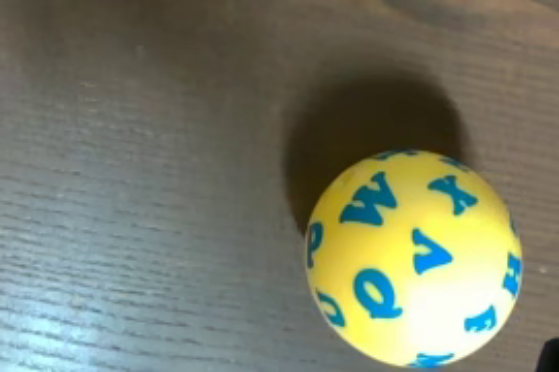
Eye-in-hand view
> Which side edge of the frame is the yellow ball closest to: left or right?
right
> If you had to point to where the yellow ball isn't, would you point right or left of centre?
left
